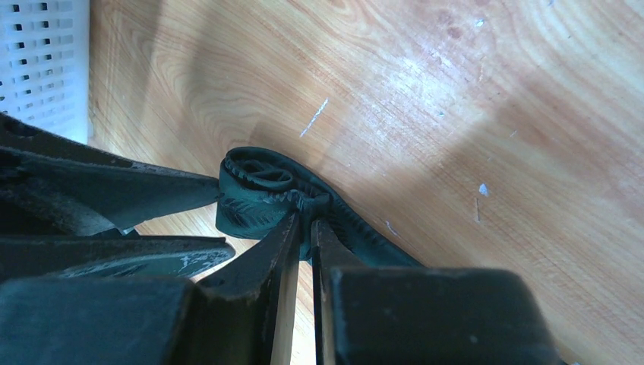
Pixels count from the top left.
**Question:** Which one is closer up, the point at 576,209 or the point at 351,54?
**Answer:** point at 576,209

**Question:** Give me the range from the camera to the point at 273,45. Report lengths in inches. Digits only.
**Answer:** 5.5

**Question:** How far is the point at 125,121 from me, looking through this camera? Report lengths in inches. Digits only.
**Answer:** 9.4

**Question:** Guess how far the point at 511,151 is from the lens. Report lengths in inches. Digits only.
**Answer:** 3.9

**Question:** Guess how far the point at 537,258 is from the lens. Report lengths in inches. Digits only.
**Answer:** 4.1

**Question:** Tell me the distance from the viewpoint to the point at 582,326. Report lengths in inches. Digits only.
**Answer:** 4.1

